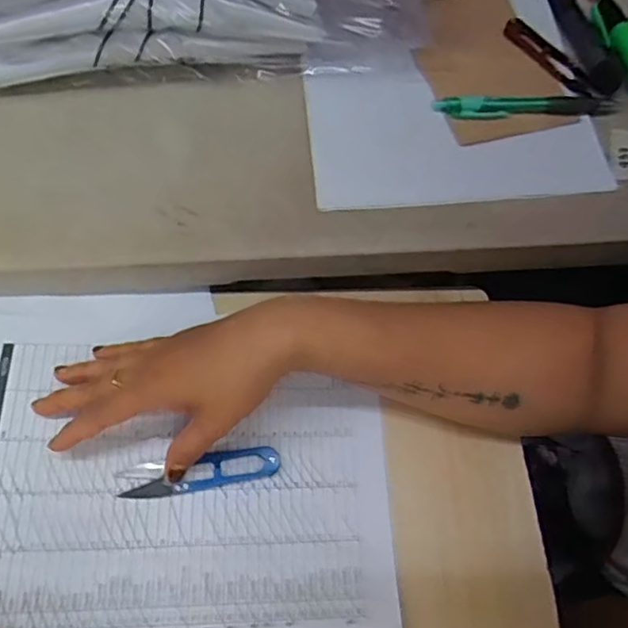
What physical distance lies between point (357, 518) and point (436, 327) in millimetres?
133

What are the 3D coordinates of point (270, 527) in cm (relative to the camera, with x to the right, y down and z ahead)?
(-2.7, 13.6, 36.3)

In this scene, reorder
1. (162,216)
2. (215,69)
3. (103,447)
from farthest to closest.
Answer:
1. (215,69)
2. (162,216)
3. (103,447)

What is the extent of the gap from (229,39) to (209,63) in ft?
0.085

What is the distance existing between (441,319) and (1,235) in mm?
307

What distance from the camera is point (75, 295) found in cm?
42.6

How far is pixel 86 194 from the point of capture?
0.425 m

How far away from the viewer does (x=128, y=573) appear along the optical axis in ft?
1.132

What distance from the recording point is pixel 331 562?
0.355m

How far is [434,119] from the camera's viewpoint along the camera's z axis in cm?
45.8

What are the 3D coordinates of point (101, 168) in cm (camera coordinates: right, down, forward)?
(-15.6, -10.6, 43.4)

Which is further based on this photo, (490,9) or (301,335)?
(490,9)

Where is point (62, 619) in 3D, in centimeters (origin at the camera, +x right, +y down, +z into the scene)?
(-14.6, 17.8, 33.0)

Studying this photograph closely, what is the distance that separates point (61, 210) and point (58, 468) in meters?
0.180

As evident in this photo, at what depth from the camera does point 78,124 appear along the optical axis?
450 mm

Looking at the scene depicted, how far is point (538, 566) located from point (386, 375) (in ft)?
0.519

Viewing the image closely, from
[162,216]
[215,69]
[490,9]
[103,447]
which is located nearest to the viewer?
[103,447]

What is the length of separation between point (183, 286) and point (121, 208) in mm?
69

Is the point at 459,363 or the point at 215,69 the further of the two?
the point at 215,69

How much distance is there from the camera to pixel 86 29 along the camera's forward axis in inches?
17.32

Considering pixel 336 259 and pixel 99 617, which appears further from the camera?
pixel 336 259

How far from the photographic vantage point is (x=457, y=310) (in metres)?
0.376

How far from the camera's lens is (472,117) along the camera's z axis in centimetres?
45.6
